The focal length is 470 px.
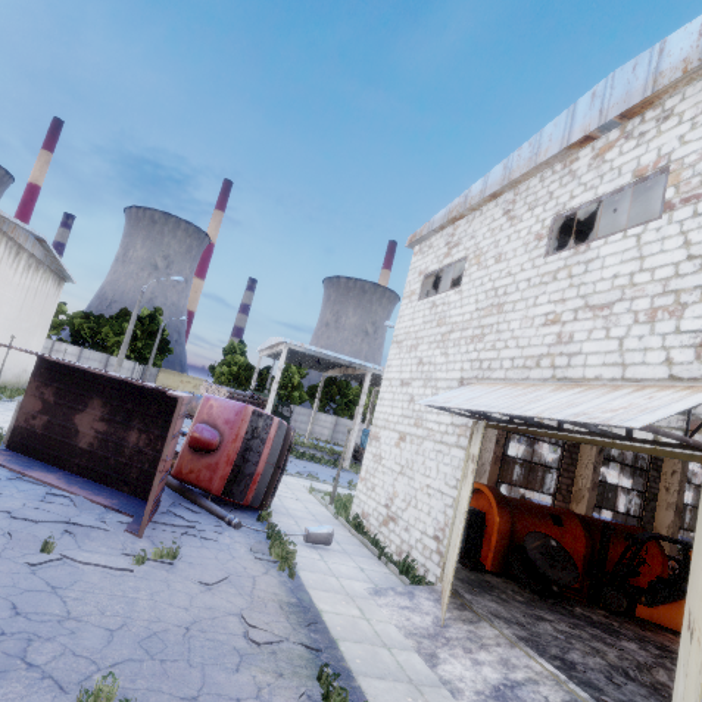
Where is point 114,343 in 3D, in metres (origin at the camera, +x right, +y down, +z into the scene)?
(-26.32, -0.77, 49.72)

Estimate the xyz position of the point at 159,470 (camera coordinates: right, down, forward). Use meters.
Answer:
(-4.15, 2.58, 9.85)

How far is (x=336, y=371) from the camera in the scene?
1796 inches

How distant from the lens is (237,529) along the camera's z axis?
1242cm

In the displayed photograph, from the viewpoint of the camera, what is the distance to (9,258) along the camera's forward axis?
2212cm

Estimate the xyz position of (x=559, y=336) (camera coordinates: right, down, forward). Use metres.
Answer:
(4.31, -0.31, 10.34)

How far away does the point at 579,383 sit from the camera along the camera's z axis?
940cm

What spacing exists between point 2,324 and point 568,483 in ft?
94.0

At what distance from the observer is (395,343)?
60.4 ft

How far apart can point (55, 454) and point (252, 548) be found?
6.64 meters

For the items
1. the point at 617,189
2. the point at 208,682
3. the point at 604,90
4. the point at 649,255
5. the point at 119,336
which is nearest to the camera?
the point at 208,682

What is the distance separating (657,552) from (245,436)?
1384 cm

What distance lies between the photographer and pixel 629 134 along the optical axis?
10151 millimetres

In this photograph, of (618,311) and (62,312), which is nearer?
(618,311)

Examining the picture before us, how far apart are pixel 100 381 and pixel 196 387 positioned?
4671 cm

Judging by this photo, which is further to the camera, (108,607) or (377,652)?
(377,652)

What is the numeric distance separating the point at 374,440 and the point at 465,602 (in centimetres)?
740

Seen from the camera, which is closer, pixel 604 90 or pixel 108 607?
pixel 108 607

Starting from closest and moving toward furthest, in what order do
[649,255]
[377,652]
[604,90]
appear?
1. [377,652]
2. [649,255]
3. [604,90]

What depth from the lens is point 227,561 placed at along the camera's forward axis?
33.0ft

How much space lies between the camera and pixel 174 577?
8471 millimetres

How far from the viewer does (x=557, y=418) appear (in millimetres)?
7464

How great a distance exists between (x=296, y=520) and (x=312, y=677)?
355 inches
